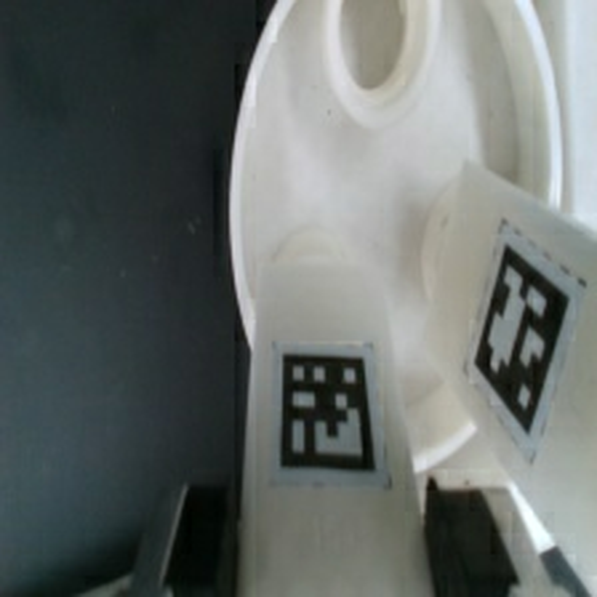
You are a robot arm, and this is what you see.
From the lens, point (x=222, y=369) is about 0.167 m away.
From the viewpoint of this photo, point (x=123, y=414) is 0.168 m away.
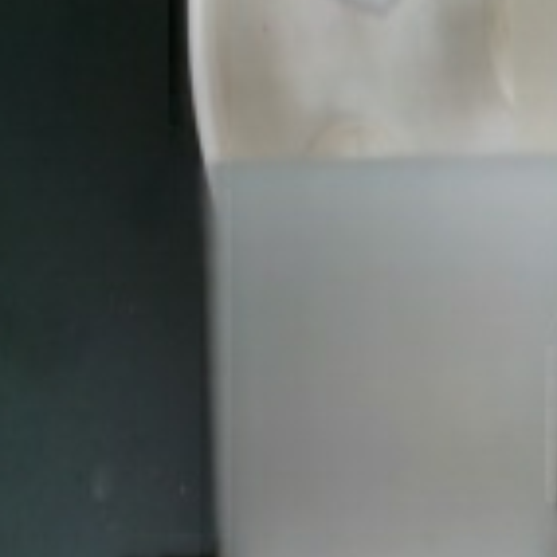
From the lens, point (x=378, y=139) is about 0.153 m away.
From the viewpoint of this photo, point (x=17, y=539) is 0.187 m away.
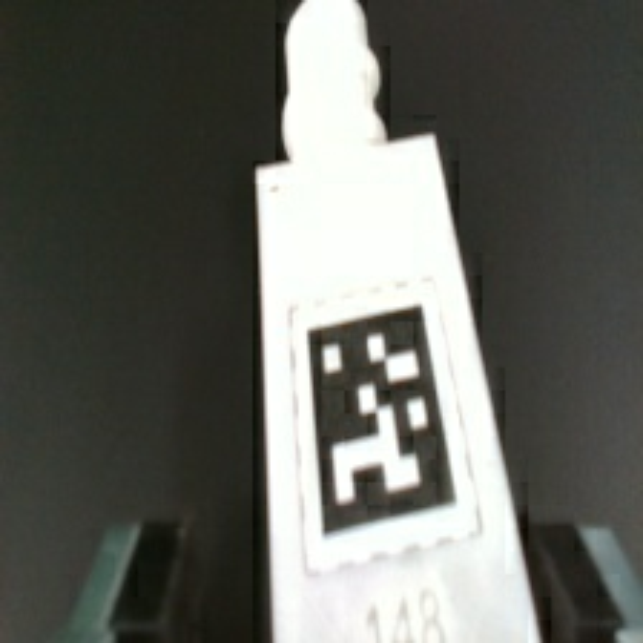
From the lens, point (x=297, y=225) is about 0.082 m away.
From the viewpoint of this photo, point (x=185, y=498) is 0.102 m away.
